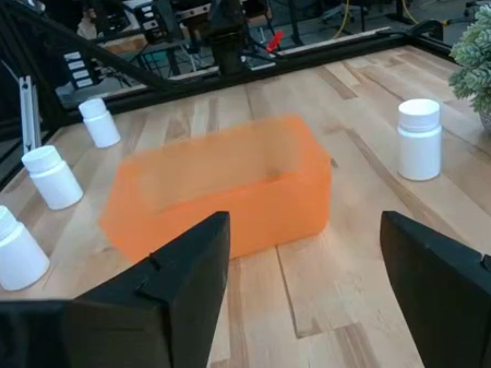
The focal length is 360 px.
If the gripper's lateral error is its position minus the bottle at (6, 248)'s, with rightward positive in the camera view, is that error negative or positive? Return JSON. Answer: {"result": "positive"}
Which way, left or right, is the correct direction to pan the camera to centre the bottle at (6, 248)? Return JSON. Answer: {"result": "left"}
